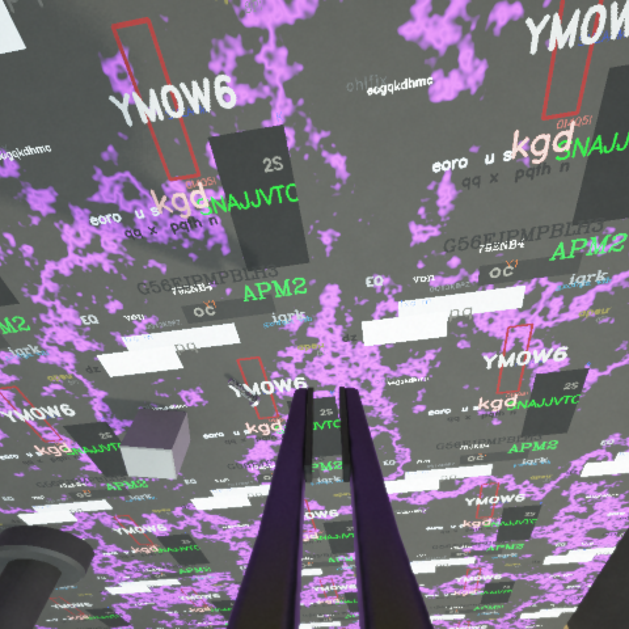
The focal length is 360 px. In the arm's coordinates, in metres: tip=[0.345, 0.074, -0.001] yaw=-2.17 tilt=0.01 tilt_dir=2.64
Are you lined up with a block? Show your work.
Block: pixel (156, 443)
Where the gripper would land: (325, 308)
Gap right in the picture ≈ -0.109 m
Gap up in the picture ≈ -0.083 m
Picture right, in the arm's axes = (cos(yaw), sin(yaw)) = (cos(-2.17), sin(-2.17)) = (-0.564, -0.826)
Picture up, in the arm's axes = (-sin(yaw), cos(yaw)) = (0.826, -0.564)
Move = gap right * picture right + gap up * picture up = -0.109 * (-0.564, -0.826) + (-0.083) * (0.826, -0.564) = (-0.007, 0.137) m
Goal = tip + move = (0.345, 0.074) + (-0.007, 0.137) = (0.338, 0.211) m
Distance to move = sqrt((-0.007)^2 + 0.137^2) = 0.137 m
Lined up (within 0.02 m)? 0.137 >= 0.02, so no
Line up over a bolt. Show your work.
Bolt: pixel (245, 392)
Where the gripper would land: (325, 308)
Gap right in the picture ≈ -0.053 m
Gap up in the picture ≈ -0.062 m
Picture right, in the arm's axes = (cos(yaw), sin(yaw)) = (cos(-2.17), sin(-2.17)) = (-0.564, -0.826)
Picture up, in the arm's axes = (-sin(yaw), cos(yaw)) = (0.826, -0.564)
Move = gap right * picture right + gap up * picture up = -0.053 * (-0.564, -0.826) + (-0.062) * (0.826, -0.564) = (-0.021, 0.079) m
Goal = tip + move = (0.345, 0.074) + (-0.021, 0.079) = (0.324, 0.153) m
Distance to move = sqrt((-0.021)^2 + 0.079^2) = 0.082 m
Lined up already (within 0.02 m)? 0.082 >= 0.02, so no
